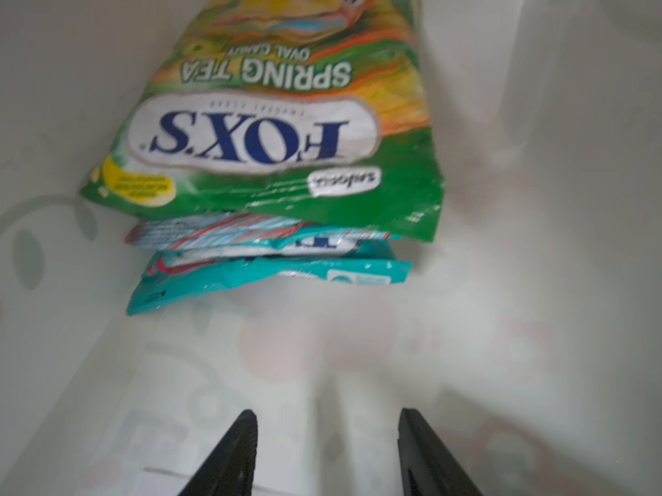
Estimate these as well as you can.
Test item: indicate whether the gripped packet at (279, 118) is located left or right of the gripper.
The gripped packet at (279, 118) lies to the gripper's left.
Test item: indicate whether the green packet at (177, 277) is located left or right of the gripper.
The green packet at (177, 277) lies to the gripper's left.
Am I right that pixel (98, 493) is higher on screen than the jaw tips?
No.
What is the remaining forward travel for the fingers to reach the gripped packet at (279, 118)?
To be level with the gripped packet at (279, 118), the gripper must still advance 75 millimetres.
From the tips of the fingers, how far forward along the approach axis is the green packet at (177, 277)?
Only counting the approach direction, the green packet at (177, 277) is forward of the fingertip plane by 66 millimetres.
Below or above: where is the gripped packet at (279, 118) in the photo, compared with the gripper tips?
In the photo, the gripped packet at (279, 118) is above the gripper tips.
